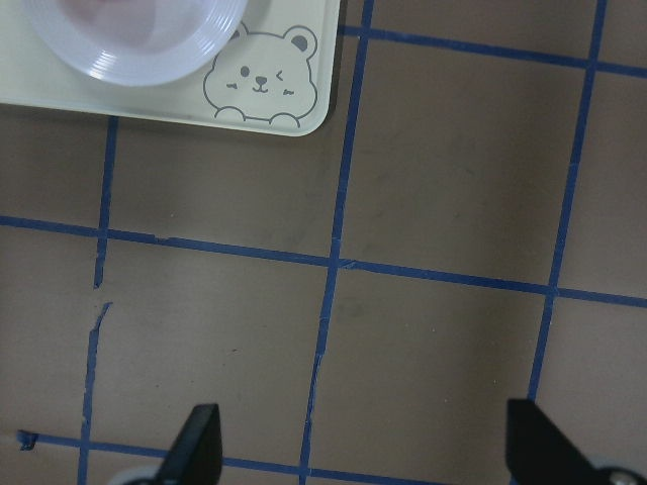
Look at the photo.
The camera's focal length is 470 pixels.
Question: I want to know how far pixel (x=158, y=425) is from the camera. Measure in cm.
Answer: Close to 51 cm.

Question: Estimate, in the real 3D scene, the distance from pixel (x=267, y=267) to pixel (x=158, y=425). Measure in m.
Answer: Straight line: 0.21 m.

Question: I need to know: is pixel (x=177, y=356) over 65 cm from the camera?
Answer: nope

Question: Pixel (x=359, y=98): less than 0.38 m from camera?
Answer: nope

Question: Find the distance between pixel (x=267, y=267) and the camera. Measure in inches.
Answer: The depth is 20 in.

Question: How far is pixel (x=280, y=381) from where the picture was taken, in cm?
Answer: Depth: 51 cm.

